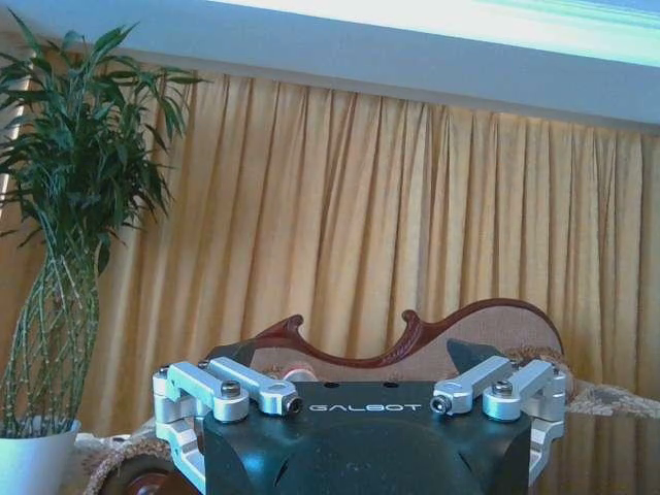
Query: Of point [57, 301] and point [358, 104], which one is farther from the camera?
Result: point [358, 104]
